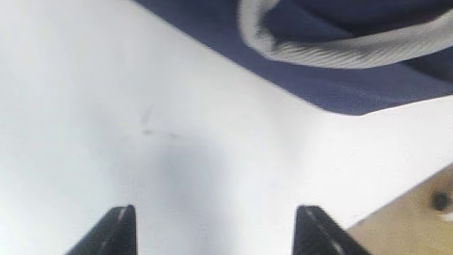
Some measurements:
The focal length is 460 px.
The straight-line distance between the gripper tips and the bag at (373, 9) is 16 centimeters.
